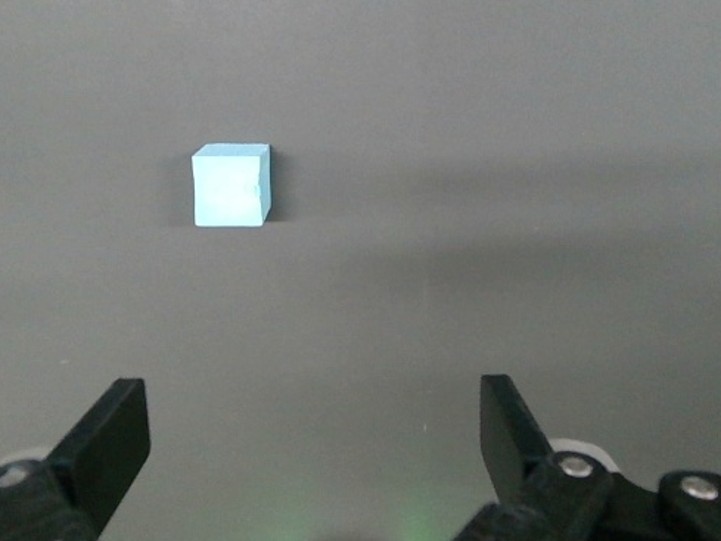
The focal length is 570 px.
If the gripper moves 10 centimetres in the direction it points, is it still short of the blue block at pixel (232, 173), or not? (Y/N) Y
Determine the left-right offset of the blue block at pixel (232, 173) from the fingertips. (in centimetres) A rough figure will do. left 9
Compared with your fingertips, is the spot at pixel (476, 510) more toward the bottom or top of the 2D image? bottom
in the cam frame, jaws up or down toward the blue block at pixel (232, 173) up
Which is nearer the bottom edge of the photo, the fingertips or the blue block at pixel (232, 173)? the fingertips
